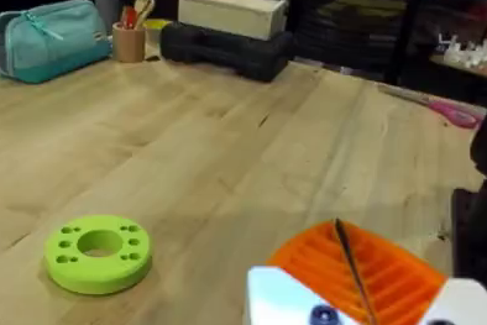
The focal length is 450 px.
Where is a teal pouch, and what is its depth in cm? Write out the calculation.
Position in the image: (48, 42)
Edges: (42, 6), (56, 75)
Apparent size = √((56 − 42)² + (75 − 6)²) = 70 px
Actual size ≈ 11.7 cm
Depth = focal length × actual size / apparent size = 450 × 11.7 / 70 = 75.2 cm
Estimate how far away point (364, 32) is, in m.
1.769
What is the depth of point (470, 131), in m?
0.757
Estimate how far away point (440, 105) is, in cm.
84.4
